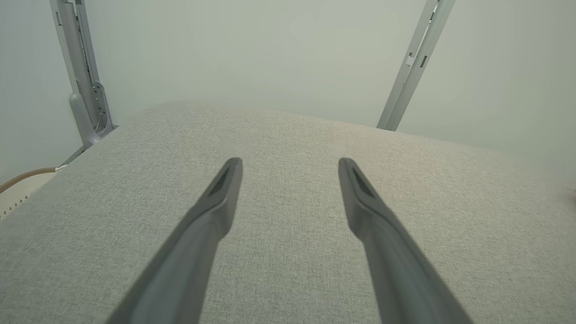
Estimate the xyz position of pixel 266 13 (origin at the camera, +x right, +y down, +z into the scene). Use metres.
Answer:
(-0.062, -0.423, 0.656)

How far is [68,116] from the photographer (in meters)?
0.644

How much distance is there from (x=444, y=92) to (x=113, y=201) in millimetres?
902

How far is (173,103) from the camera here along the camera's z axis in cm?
48.4

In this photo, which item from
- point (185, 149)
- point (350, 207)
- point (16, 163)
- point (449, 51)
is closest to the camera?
point (350, 207)

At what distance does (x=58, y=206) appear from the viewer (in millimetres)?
238

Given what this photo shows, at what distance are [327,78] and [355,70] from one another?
0.088 meters

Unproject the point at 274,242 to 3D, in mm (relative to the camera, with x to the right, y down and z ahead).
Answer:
(-13, 80, 241)

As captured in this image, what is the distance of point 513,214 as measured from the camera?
0.336m

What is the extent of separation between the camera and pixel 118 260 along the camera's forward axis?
20.3 cm

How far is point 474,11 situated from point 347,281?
81.4cm

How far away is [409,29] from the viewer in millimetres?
668

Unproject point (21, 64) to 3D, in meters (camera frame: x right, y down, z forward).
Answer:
(-0.593, -0.216, 0.477)

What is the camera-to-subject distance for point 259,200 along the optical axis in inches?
11.00

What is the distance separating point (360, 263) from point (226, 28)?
707 mm

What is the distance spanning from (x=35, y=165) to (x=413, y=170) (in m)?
0.842

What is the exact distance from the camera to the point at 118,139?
13.85 inches

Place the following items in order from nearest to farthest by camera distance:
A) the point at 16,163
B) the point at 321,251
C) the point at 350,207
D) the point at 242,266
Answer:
the point at 350,207, the point at 242,266, the point at 321,251, the point at 16,163

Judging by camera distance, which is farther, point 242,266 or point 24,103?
point 24,103

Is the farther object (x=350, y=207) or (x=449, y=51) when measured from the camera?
(x=449, y=51)

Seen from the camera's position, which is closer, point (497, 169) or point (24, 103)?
point (497, 169)

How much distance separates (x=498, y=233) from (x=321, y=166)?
0.780 feet

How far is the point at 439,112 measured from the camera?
803mm
